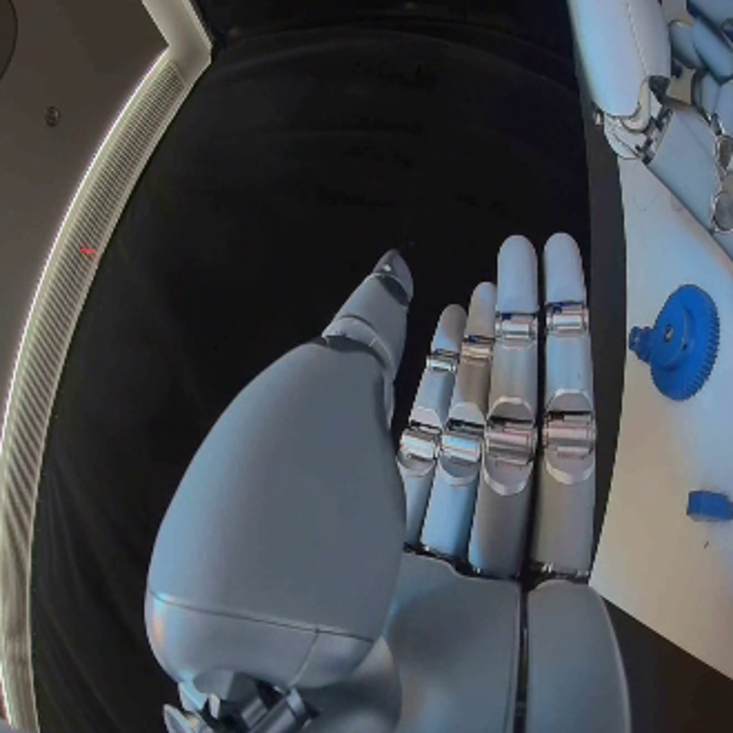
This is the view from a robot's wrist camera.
Quick one: depth of the spot at x=154, y=369?
=> 25.7 in
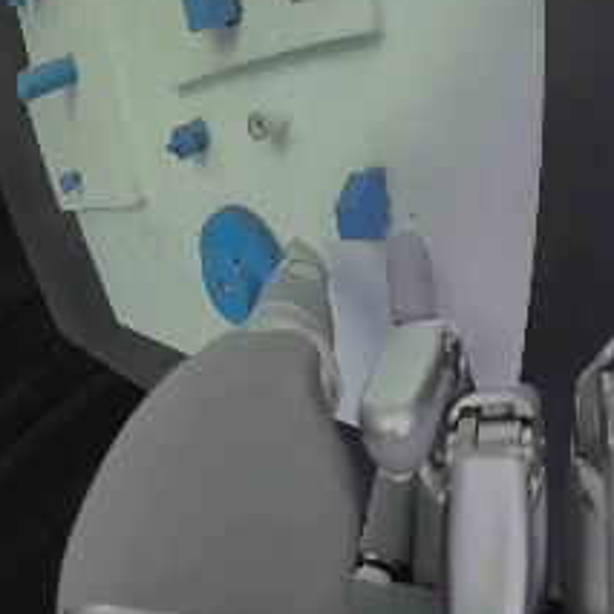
Quick one: depth of the gear at x=237, y=266?
=> 7.7 in
